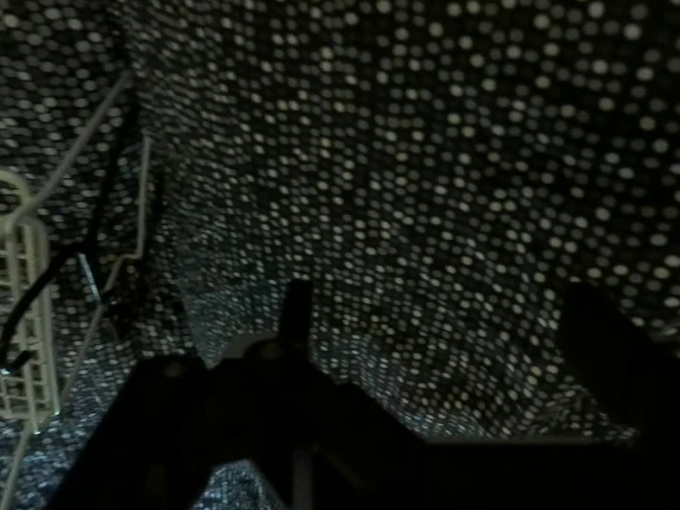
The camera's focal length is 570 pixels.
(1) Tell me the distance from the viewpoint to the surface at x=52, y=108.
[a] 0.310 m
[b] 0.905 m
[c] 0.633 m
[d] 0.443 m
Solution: d
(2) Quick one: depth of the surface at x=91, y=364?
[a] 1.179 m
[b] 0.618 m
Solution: b
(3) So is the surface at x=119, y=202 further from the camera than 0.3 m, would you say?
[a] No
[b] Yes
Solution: b
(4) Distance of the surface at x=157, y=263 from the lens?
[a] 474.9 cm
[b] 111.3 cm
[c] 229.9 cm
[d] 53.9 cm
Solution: d
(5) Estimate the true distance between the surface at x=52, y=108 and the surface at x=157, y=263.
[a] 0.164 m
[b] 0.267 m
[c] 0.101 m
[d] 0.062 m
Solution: a
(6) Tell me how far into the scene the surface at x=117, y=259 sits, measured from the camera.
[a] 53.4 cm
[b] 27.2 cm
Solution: a
